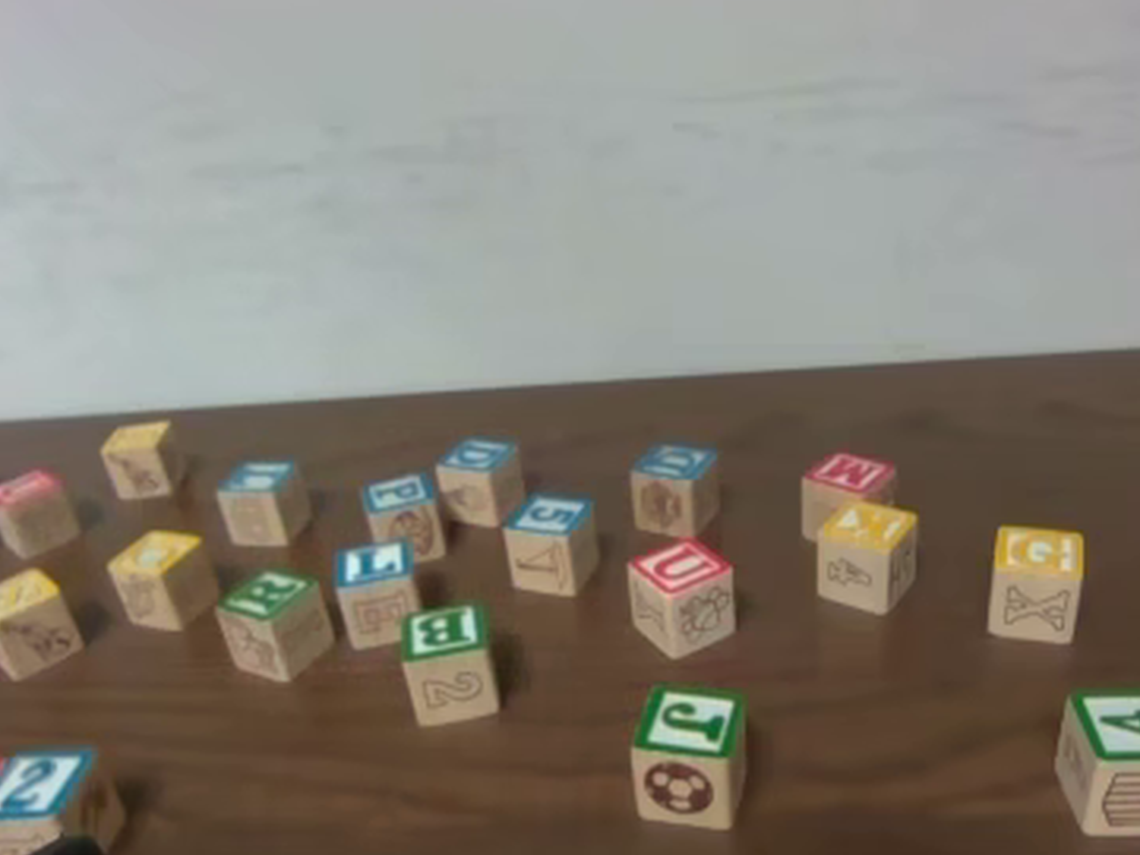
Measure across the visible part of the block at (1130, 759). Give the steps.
True size ≈ 4.2 cm
Endpoints: (1130, 689), (1130, 834)
Size in pixels = 834 - 689 = 145 px
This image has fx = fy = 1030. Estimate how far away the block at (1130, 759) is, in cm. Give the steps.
Distance = focal length × true size / size in pixels = 1030 × 4.2 / 145 = 29.8 cm
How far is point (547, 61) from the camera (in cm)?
53.5
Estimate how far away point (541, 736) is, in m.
0.361
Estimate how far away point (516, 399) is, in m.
0.616
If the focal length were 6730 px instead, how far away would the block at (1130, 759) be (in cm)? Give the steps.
Distance = focal length × true size / size in pixels = 6730 × 4.2 / 145 = 194.9 cm
